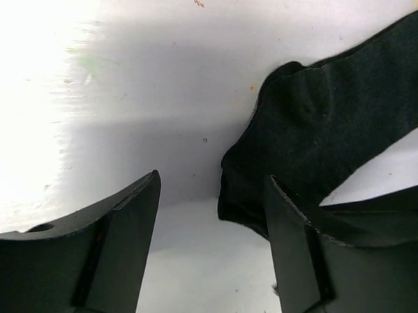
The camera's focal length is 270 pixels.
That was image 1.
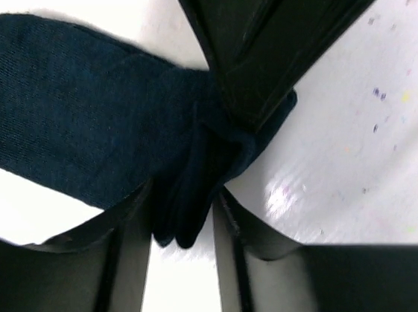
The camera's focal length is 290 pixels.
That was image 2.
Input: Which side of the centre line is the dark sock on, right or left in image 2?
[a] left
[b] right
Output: a
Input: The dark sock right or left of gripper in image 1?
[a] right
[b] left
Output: a
